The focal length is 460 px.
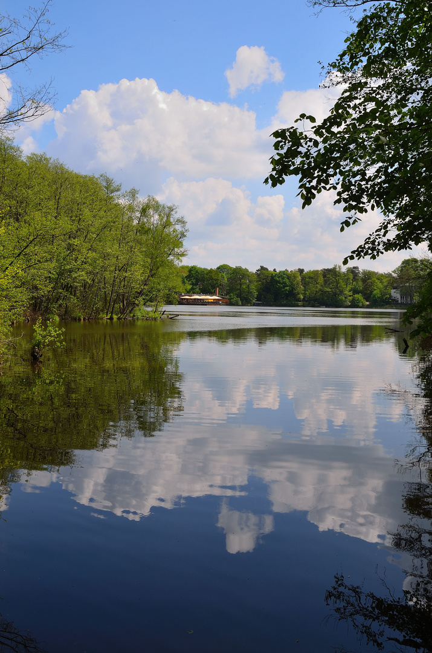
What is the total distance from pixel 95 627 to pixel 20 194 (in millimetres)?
38419

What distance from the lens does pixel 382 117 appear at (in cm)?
663

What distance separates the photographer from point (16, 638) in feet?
13.5

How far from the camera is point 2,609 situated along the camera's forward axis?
4461 mm

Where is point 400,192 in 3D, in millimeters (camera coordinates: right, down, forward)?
(2676, -1937, 6598)

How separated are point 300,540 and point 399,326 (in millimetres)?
59805

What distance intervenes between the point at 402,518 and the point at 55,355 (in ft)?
61.6

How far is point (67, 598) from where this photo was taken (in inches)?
183

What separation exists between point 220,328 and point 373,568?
45573 millimetres

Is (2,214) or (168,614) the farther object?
(2,214)

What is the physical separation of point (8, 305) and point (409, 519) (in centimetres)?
1512

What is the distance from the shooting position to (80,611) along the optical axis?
447cm

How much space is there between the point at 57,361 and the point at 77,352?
10.3 ft

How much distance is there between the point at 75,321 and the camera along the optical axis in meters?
48.8

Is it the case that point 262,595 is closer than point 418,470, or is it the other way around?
point 262,595

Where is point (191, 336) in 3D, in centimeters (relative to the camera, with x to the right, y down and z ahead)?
(-206, 83, 3781)

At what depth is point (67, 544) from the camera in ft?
18.5

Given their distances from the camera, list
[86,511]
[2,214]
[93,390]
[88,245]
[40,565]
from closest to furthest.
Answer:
[40,565], [86,511], [93,390], [2,214], [88,245]

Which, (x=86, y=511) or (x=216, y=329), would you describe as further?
(x=216, y=329)

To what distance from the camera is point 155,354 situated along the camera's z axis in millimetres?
24766

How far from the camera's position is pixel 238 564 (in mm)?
5371

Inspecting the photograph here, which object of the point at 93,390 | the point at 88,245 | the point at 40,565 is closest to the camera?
the point at 40,565

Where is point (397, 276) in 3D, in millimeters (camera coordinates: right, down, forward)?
(14127, -3872, 35406)
